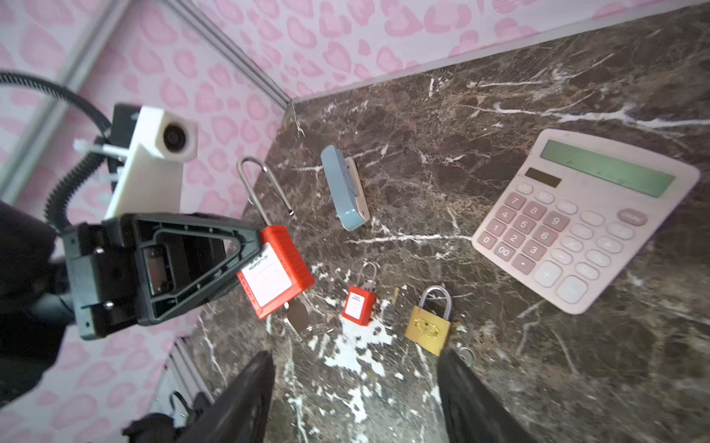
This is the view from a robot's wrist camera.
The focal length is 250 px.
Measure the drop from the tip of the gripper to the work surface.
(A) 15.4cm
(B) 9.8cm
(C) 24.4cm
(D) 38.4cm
C
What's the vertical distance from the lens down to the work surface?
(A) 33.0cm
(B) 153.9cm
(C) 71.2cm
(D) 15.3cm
A
